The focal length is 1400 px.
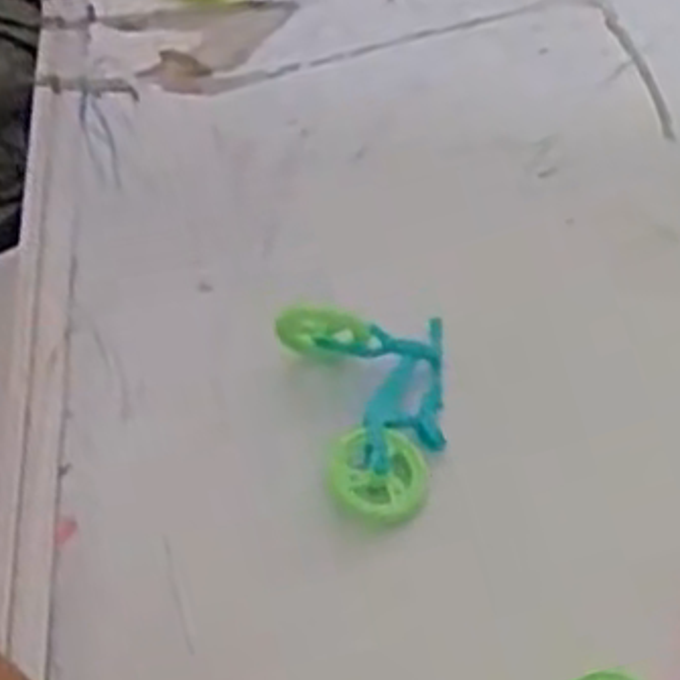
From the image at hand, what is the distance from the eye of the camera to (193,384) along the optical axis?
0.439 metres

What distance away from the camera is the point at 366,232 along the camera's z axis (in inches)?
19.00

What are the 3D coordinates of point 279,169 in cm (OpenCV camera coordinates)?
(-2.2, -6.1, 50.4)

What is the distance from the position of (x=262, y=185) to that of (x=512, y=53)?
0.370 feet

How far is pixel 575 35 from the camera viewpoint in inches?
20.99

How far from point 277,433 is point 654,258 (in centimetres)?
14.7

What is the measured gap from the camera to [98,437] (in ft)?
1.423

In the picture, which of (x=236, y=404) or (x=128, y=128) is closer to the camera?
(x=236, y=404)

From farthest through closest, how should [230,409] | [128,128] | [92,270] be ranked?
[128,128] > [92,270] > [230,409]

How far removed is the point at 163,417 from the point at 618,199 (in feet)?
0.585

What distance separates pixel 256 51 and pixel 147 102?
0.153 feet

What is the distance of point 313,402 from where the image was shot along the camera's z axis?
0.441 m

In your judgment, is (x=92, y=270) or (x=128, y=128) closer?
(x=92, y=270)

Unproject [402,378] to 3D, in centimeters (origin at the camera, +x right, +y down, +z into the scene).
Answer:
(2.0, 1.2, 43.3)

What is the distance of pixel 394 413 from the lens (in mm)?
423

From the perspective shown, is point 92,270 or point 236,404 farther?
point 92,270

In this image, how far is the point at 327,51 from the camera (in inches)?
21.39

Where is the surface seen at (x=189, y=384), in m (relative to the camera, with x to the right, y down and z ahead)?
(-0.047, 0.014, 0.439)

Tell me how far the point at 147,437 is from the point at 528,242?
0.148 meters

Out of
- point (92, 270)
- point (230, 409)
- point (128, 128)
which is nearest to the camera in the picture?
point (230, 409)

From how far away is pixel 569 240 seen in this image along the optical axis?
0.482 m

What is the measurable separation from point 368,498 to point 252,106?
0.186m

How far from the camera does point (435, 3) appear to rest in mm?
557
